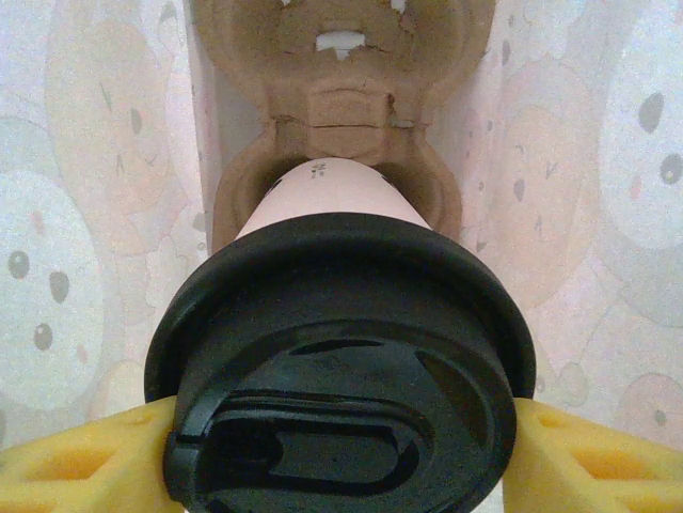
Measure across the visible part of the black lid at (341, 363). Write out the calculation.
Actual span ≈ 8.0 cm
Opposite edges: (146, 363), (534, 363)
Span in pixels = 534 − 146 = 388 px
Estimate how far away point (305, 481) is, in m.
0.08
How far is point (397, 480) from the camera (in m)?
0.08
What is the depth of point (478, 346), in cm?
6.9
